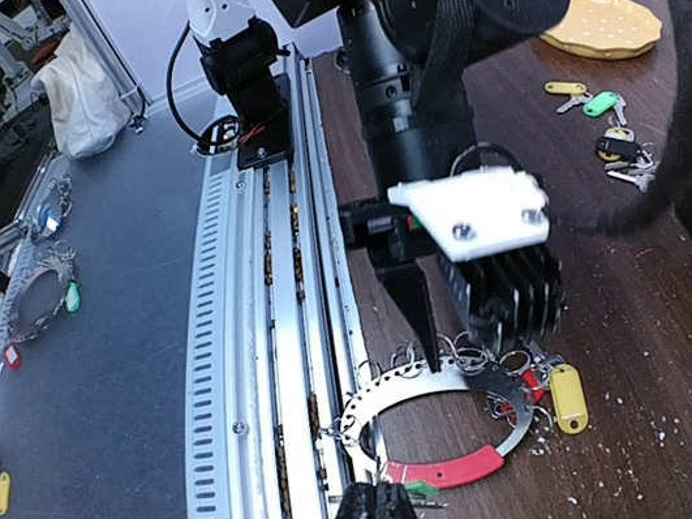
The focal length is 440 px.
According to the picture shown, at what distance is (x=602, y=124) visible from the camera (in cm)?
39.4

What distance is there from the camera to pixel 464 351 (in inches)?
12.08

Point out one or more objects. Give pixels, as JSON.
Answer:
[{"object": "green-tagged key", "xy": [418, 487]}]

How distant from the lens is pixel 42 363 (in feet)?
1.408

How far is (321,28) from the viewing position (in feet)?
2.139

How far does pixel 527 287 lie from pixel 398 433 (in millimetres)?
199

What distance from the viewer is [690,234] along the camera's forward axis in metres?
0.290

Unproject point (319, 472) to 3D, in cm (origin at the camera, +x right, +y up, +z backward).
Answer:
(-2.0, -15.2, -29.1)

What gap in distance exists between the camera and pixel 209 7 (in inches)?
15.01

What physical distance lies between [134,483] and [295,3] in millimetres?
368

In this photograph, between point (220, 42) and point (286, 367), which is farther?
point (220, 42)

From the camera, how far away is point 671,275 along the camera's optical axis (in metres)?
0.284

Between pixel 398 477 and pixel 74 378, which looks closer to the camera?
pixel 398 477

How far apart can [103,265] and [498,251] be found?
19.45 inches

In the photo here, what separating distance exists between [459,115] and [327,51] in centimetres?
57.0

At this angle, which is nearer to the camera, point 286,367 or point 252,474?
point 252,474

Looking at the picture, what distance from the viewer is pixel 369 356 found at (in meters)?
0.328

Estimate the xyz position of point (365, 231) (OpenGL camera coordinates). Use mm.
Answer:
(9, 13, -203)
